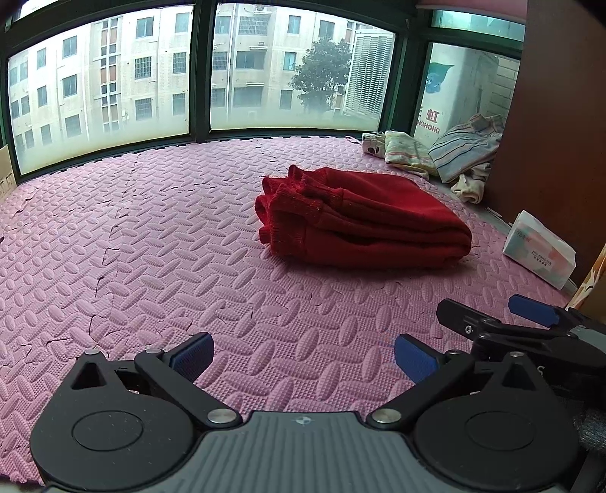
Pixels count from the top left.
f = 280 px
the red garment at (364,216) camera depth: 28 cm.
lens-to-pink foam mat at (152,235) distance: 31 cm.
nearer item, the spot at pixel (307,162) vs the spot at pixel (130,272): The spot at pixel (130,272).
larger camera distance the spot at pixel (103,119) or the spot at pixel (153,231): The spot at pixel (103,119).
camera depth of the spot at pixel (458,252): 30 cm.
